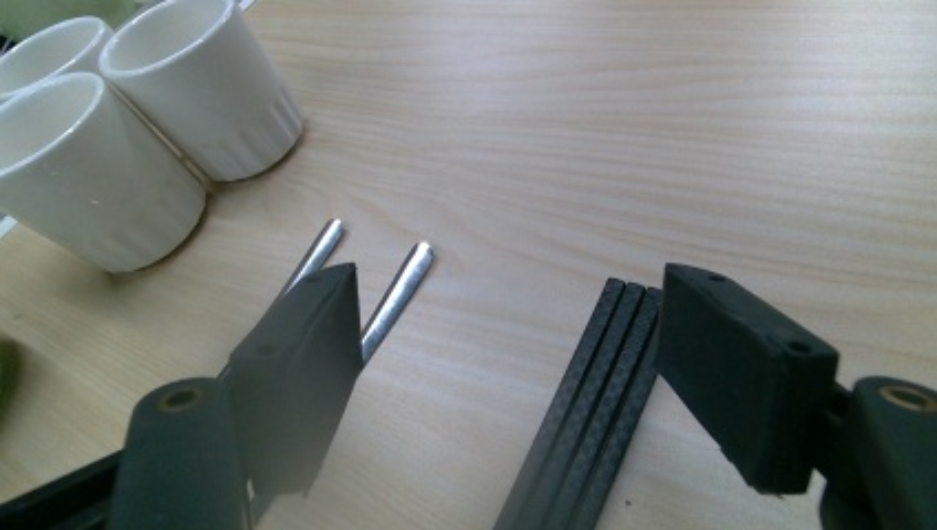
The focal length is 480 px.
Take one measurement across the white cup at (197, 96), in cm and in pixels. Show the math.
Physical size ≈ 5.8 cm
Opposite edges: (163, 131), (255, 39)
Apparent size = sqrt((255 - 163)^2 + (131 - 39)^2) = 130 px
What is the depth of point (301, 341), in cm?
7.2
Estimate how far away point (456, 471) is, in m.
0.14
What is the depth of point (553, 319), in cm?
16.2
